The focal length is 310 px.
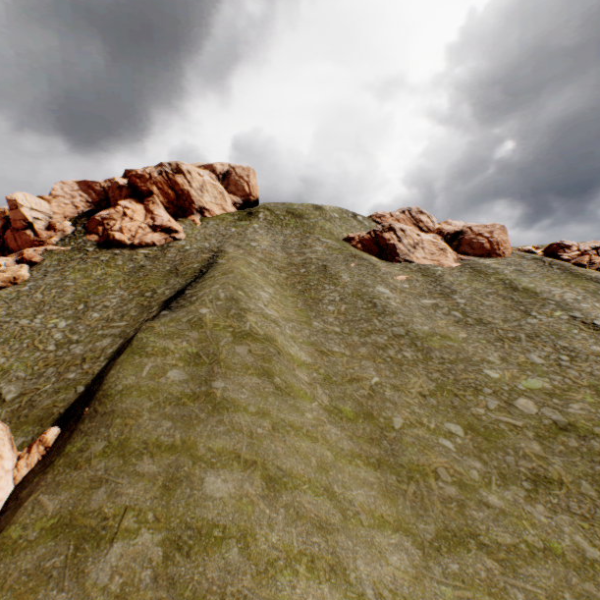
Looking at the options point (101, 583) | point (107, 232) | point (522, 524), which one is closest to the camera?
point (101, 583)

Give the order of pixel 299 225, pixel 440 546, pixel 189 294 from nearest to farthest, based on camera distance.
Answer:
pixel 440 546 < pixel 189 294 < pixel 299 225

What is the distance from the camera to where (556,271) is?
40.3 metres

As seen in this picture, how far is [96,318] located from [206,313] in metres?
16.8

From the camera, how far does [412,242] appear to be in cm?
5057

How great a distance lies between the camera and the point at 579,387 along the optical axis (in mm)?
22361

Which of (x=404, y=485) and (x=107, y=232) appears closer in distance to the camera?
(x=404, y=485)

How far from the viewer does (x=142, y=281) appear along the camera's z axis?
3933cm

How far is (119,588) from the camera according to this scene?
9508mm

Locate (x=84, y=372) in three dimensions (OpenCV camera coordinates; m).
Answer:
(-17.06, 5.72, 24.68)

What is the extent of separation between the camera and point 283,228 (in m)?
57.7

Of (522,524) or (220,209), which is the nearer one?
(522,524)

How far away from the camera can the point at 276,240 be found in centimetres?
5263

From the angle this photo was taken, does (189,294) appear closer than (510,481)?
No

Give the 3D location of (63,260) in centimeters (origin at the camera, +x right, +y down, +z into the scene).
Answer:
(-3310, -555, 4323)

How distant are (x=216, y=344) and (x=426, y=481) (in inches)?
572

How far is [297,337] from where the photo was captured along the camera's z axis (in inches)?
1033

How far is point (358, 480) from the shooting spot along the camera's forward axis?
15364mm

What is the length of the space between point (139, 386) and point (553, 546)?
20927 millimetres

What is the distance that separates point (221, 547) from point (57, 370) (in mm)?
23182

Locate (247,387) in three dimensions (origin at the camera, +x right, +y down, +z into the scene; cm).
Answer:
(-309, 513, 1858)

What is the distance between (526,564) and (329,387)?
12.1 metres

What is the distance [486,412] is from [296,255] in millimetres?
32153
